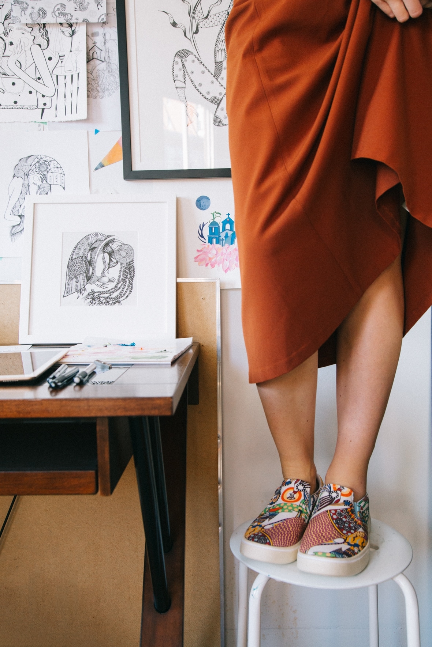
Taking the stool seat at x=374, y=573 and the black table leg at x=150, y=510 at their real sizes, the bigger is the black table leg.
To fit around the patterned slip-on sneaker at x=281, y=523, the fingers should spread 81 mm.
